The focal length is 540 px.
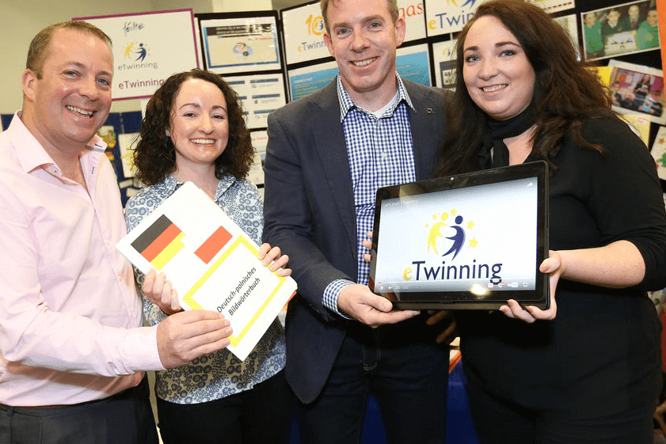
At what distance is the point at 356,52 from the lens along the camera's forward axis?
180 cm

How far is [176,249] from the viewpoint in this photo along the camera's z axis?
4.91ft

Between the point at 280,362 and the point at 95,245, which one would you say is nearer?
the point at 95,245

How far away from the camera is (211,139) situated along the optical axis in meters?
2.09

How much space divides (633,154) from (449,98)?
66 centimetres

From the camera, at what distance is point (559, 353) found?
139cm

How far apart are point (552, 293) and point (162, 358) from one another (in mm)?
996

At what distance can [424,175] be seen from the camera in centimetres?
179

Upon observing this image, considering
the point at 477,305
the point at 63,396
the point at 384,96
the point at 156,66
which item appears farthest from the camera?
the point at 156,66

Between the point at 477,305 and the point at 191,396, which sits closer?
the point at 477,305

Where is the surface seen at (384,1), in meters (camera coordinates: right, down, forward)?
(0.18, -0.76, 1.83)

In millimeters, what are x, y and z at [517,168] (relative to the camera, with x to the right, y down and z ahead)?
(442, -127, 1284)

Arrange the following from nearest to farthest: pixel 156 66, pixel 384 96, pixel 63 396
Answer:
pixel 63 396
pixel 384 96
pixel 156 66

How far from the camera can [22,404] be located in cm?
156

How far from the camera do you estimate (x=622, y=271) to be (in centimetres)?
128

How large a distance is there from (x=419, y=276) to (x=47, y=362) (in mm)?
996

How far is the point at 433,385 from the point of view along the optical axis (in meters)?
1.81

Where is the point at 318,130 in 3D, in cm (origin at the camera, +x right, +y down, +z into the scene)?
(-5, -31, 182)

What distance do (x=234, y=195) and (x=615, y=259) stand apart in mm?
1385

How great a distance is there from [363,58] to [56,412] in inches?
56.6

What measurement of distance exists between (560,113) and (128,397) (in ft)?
5.13

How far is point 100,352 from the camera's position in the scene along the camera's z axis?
1.44 metres

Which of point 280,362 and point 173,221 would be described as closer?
point 173,221
